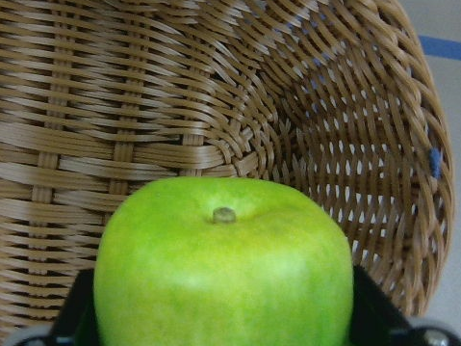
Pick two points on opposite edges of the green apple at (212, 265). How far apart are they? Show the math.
Physical span ≈ 7.7 cm
Opposite edges: (96, 265), (351, 265)
Span in the image = 351 - 96 = 255 px
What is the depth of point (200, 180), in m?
0.159
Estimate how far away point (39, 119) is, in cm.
20.1
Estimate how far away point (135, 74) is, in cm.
20.6
